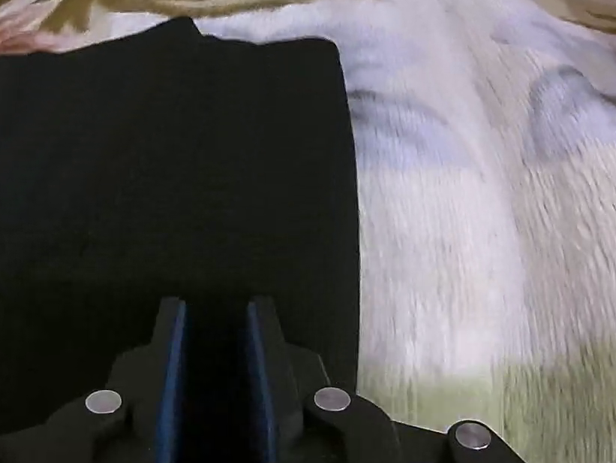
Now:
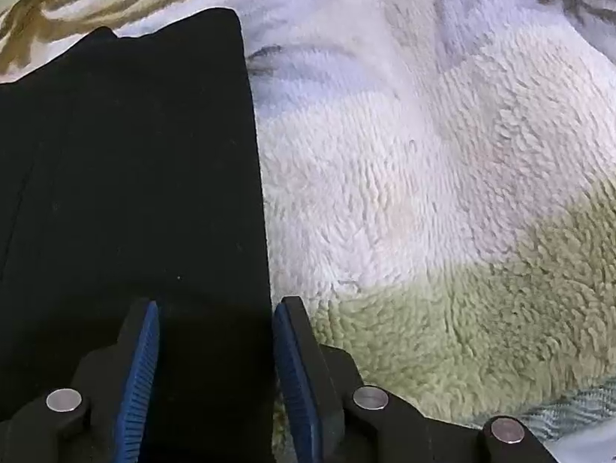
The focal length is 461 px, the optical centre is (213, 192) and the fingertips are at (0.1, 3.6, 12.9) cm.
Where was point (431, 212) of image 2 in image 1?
[502, 307]
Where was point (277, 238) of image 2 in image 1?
[366, 304]
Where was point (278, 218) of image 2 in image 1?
[368, 283]
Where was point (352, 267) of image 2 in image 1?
[432, 349]
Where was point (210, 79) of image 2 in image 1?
[307, 111]
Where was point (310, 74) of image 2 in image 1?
[405, 134]
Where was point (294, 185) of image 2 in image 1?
[386, 252]
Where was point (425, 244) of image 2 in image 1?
[493, 337]
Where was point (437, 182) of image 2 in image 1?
[510, 278]
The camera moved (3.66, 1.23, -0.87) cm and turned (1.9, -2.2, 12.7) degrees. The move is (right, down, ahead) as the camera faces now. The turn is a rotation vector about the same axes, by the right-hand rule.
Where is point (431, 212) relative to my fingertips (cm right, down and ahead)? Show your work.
Same point in image 1: (502, 307)
Lens distortion: too large to triangulate
Depth: about 12.3 cm
Right of the camera: about 6.3 cm
Down from the camera: about 0.6 cm
Offset = (right, down, depth) - fingertips = (6.3, 0.6, 12.3) - (0.1, 3.6, 12.9) = (6.2, -3.0, -0.6) cm
Is that point where the fingertips would close? no
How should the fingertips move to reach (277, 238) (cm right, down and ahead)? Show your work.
Same point in image 1: (366, 304)
Lens distortion: small
With the camera's turn undone = (366, 304) rotated by (-1.9, 2.2, -12.7) degrees = (410, 283)
Parallax in x = 410 - 277 = 133 px
Pixels from centre = 410 - 213 = 197 px
Depth = (focal length * move right - pixels from centre * move ahead) / parallax = (461 * 3.66 - 197 * (-0.87)) / 133 = (1687.26 - (-171.39)) / 133 = 1858.65 / 133 = 14.0 cm
Right of the camera = (x - centre x) * depth / focal length = (277 - 213) * 14.0 / 461 = 1.9 cm
Down from the camera = (y - centre y) * depth / focal length = (238 - 192) * 14.0 / 461 = 1.4 cm
Offset = (right, down, depth) - fingertips = (1.9, 1.4, 14.0) - (0.1, 3.6, 12.9) = (1.8, -2.2, 1.1) cm
Is that point where the fingertips would close? no
